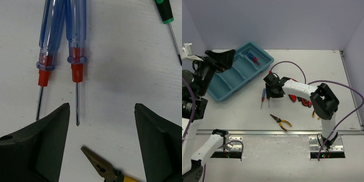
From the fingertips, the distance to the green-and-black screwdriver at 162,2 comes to 10.9 cm.
